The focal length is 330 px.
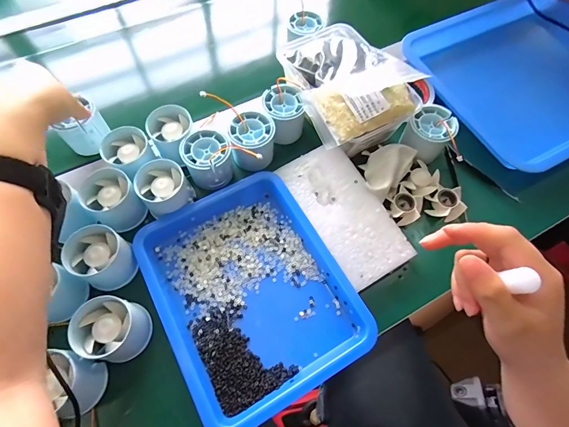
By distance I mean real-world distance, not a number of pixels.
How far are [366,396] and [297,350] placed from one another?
0.25m

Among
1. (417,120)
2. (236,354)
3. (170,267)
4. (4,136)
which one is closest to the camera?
(4,136)

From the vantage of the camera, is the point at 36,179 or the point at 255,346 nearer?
the point at 36,179

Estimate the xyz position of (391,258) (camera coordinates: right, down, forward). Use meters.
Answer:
(0.113, 0.047, 0.343)

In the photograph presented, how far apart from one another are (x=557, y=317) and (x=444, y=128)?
9.33 inches

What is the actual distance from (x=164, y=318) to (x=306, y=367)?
0.14m

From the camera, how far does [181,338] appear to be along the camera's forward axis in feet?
0.99

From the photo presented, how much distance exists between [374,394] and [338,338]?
0.768 feet

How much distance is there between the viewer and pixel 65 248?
0.31 m

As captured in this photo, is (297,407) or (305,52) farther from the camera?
(297,407)

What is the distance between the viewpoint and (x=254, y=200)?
389mm

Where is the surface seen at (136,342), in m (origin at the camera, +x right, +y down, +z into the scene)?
(-0.143, 0.125, 0.315)

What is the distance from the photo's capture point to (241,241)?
0.36 m

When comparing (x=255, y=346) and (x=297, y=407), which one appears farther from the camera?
(x=297, y=407)

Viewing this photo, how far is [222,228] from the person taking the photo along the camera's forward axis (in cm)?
37.0

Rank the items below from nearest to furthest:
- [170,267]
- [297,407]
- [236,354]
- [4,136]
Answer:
[4,136]
[236,354]
[170,267]
[297,407]

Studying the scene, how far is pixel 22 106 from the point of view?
244 mm

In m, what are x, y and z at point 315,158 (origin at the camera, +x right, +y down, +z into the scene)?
(0.037, -0.064, 0.383)

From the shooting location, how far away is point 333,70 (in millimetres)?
364

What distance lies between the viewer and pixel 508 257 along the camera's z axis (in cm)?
22.1

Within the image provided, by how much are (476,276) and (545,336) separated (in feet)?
0.20

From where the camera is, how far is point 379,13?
27.95 inches

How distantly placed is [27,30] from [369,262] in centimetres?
69.5
